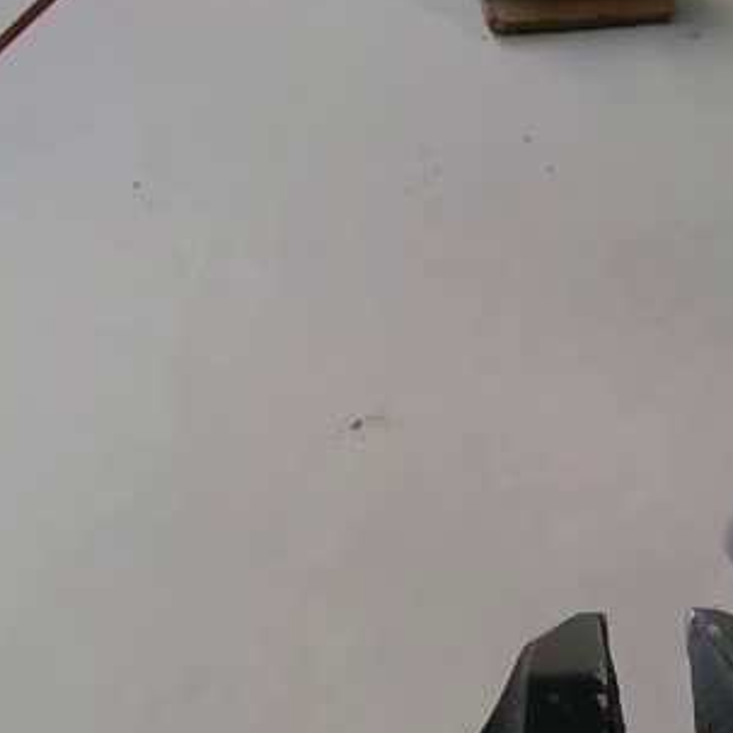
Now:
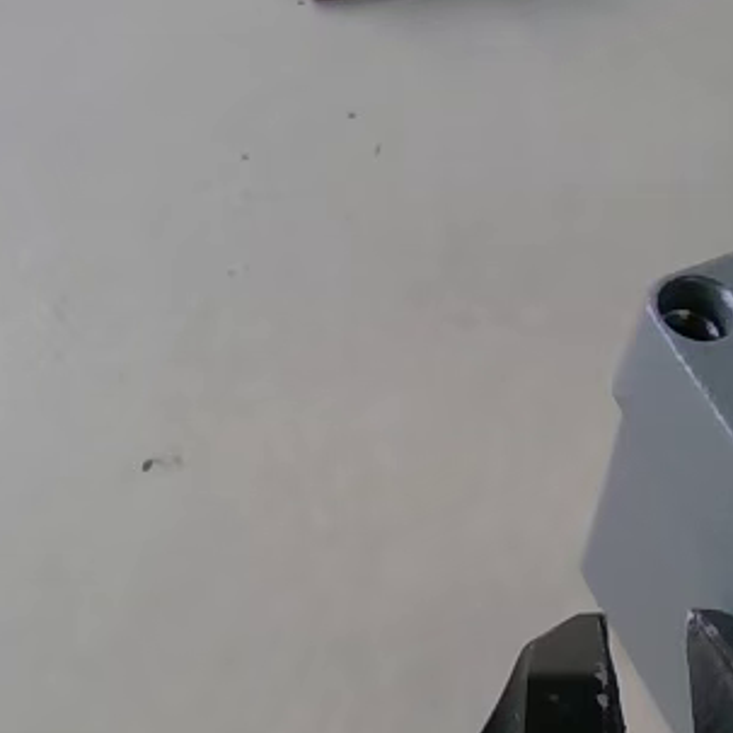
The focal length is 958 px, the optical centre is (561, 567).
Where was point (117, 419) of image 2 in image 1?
[333, 383]
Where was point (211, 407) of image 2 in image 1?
[413, 379]
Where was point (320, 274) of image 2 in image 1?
[504, 272]
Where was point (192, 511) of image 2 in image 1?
[397, 465]
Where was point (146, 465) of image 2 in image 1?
[358, 424]
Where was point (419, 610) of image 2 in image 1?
[591, 563]
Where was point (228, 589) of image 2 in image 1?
[429, 533]
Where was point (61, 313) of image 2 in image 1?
[285, 290]
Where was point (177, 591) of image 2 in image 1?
[386, 531]
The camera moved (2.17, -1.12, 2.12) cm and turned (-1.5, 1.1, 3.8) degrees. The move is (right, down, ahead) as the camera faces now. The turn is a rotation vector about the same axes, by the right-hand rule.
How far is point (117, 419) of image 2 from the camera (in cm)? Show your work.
Match in image 1: (333, 383)
Lens distortion: small
Without the rotation = (333, 383) rotated by (1.5, -1.1, -3.8) degrees = (300, 372)
Disparity in x = 300 − 117 = 183 px
Pixels from centre = 300 − 561 = -261 px
Depth = (focal length × move right − pixels from centre × move ahead) / disparity = (958 × 2.17 − (-261) × 2.12) / 183 = (2078.86 − (-553.32)) / 183 = 2632.18 / 183 = 14.4 cm
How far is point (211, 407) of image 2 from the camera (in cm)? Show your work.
Match in image 1: (413, 379)
Lens distortion: small
Without the rotation = (413, 379) rotated by (1.5, -1.1, -3.8) degrees = (380, 363)
Disparity in x = 380 − 211 = 169 px
Pixels from centre = 380 − 561 = -181 px
Depth = (focal length × move right − pixels from centre × move ahead) / disparity = (958 × 2.17 − (-181) × 2.12) / 169 = (2078.86 − (-383.72)) / 169 = 2462.58 / 169 = 14.6 cm
